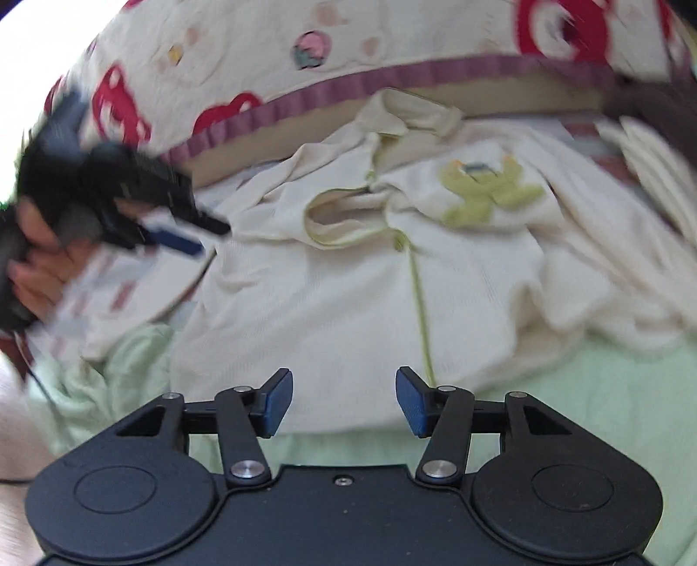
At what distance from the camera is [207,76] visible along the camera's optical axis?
1.580ft

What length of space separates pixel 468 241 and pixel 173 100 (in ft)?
2.166

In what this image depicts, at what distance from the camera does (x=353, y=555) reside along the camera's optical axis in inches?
1.43

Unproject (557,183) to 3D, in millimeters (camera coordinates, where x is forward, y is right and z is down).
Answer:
(265, 215, -118)

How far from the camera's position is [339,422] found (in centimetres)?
20.7

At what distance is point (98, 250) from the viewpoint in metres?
0.781

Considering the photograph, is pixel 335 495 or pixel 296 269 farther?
pixel 296 269

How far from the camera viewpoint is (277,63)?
0.455m

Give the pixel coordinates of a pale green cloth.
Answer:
(587, 392)

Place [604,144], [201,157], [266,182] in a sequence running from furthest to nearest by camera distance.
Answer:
[201,157] → [266,182] → [604,144]

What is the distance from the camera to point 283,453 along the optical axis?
0.727ft

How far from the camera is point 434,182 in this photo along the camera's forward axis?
1.020 ft

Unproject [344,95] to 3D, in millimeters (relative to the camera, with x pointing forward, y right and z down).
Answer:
(489, -5, -359)

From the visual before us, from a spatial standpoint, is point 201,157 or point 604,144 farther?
point 201,157

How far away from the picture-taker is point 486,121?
0.456m

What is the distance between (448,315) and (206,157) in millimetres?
658

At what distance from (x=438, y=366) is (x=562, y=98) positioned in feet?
1.755

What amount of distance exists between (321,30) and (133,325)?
551 mm
